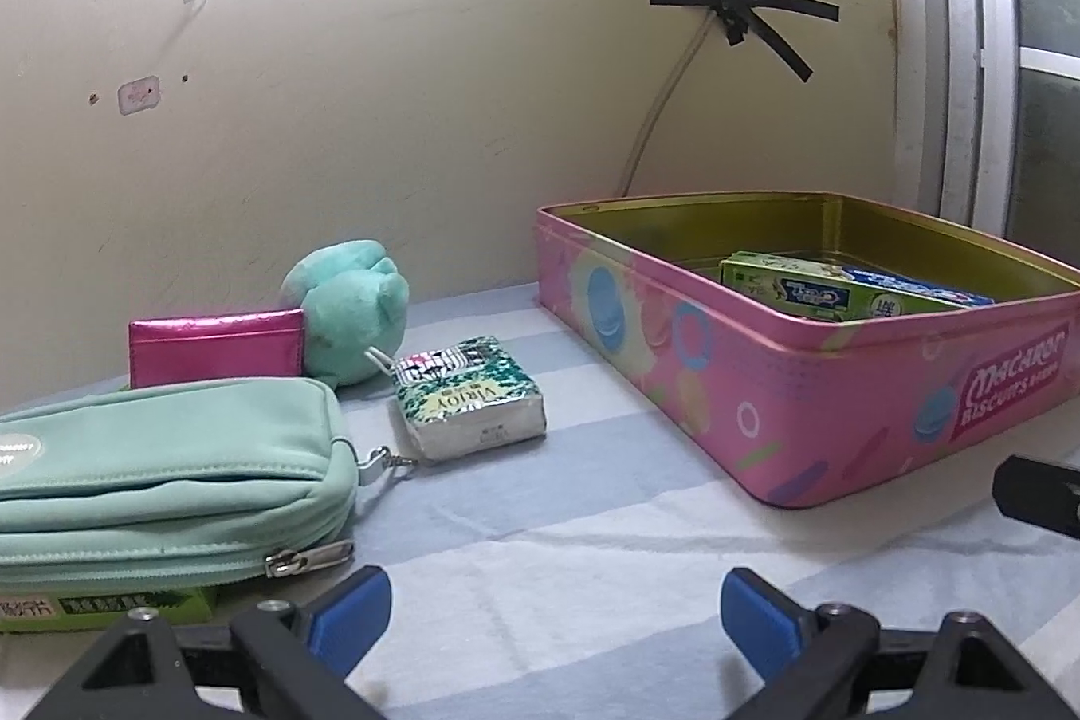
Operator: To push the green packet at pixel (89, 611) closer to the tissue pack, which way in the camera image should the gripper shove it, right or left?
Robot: right
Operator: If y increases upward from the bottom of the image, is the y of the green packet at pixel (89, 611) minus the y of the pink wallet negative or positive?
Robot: negative
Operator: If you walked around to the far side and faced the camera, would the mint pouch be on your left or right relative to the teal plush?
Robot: right
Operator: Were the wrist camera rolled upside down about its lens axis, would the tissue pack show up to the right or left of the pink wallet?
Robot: left
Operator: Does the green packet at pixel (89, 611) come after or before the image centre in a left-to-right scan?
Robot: before
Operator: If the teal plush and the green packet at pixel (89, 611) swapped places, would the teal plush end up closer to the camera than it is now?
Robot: yes
